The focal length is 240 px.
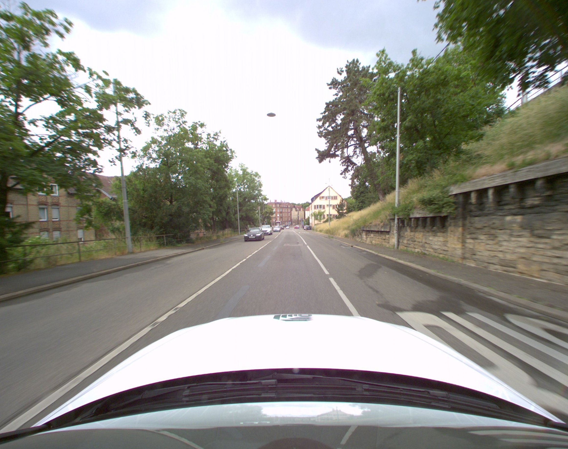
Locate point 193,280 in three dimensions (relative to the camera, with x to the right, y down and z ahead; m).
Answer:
(-2.61, 1.59, 6.86)

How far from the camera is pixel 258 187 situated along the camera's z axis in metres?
57.3

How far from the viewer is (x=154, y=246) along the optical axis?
1596 cm

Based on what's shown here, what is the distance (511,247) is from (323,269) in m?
5.21

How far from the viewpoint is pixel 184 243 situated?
65.5ft

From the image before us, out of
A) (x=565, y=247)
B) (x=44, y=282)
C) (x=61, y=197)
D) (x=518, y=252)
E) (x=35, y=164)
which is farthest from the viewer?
(x=61, y=197)

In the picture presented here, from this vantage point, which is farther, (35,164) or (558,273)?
(35,164)

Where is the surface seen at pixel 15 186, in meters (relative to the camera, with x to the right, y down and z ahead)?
(-10.92, -1.53, 9.89)

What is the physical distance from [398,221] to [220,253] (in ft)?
33.0

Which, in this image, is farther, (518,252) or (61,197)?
(61,197)

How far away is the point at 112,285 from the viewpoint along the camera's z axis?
674 cm

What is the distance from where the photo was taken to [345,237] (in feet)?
83.0

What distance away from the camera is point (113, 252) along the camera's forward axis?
12.3 m

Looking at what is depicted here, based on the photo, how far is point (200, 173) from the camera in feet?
74.4

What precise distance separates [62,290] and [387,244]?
570 inches

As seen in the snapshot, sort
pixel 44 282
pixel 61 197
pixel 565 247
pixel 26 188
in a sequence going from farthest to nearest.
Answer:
pixel 61 197 → pixel 26 188 → pixel 44 282 → pixel 565 247

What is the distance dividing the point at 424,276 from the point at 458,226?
2.73 meters

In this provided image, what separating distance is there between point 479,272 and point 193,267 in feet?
31.1

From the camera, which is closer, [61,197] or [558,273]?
[558,273]

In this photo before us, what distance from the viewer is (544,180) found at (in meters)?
5.28

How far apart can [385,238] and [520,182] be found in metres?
9.01

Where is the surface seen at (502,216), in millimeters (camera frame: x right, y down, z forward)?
(6249, -219, 6617)

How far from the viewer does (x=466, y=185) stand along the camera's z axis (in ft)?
24.7
